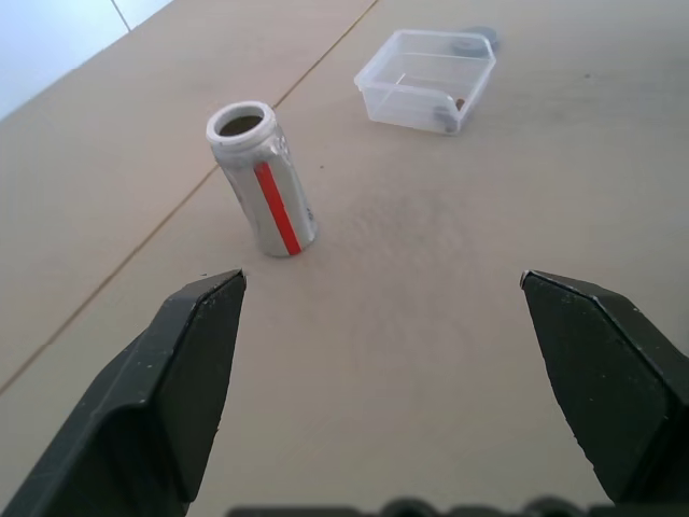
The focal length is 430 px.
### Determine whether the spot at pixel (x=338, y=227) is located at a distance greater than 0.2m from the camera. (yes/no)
Yes.

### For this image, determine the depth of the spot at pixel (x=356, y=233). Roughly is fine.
About 0.32m.

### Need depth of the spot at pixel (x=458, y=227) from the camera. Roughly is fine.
About 0.30m.

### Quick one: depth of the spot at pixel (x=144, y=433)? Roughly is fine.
About 0.06m.

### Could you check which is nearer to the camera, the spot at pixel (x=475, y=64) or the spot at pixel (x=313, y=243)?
The spot at pixel (x=313, y=243).

